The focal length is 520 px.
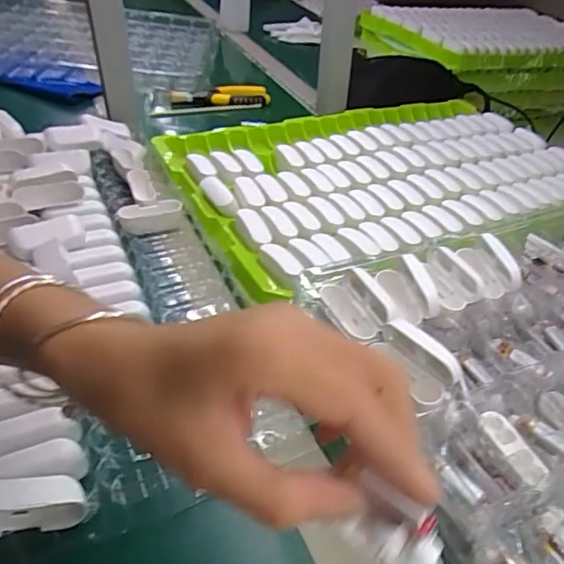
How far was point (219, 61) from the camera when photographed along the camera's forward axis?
128.4 cm

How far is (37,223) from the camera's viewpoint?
52.7cm

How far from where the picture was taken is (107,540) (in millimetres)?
332

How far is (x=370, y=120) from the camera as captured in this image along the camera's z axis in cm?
83.0

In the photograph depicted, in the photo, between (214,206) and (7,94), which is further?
(7,94)

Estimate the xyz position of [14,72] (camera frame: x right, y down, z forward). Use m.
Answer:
(-0.435, -0.345, 0.959)

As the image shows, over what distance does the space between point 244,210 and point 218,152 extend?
16.0cm

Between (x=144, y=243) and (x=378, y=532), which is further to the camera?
(x=144, y=243)

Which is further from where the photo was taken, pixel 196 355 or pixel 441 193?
pixel 441 193

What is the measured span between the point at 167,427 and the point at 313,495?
5.7 centimetres

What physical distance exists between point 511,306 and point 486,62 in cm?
83.1

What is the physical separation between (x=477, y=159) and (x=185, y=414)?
661mm

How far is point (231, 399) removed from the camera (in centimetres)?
18.0

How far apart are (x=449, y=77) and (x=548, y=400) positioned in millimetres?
755

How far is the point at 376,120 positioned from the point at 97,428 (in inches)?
25.42

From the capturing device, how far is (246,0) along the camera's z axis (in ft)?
4.29

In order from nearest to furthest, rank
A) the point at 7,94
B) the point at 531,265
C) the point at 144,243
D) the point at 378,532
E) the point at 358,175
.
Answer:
the point at 378,532 → the point at 531,265 → the point at 144,243 → the point at 358,175 → the point at 7,94

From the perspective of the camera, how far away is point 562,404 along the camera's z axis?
36.9 centimetres

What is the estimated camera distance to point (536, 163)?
73.1 centimetres

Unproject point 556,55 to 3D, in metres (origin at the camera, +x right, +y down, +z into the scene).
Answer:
(0.616, -0.507, 1.115)

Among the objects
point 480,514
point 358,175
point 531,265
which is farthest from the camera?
point 358,175

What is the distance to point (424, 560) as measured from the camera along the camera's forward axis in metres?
0.18

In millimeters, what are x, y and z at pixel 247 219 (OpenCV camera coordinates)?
(-34, -68, 587)
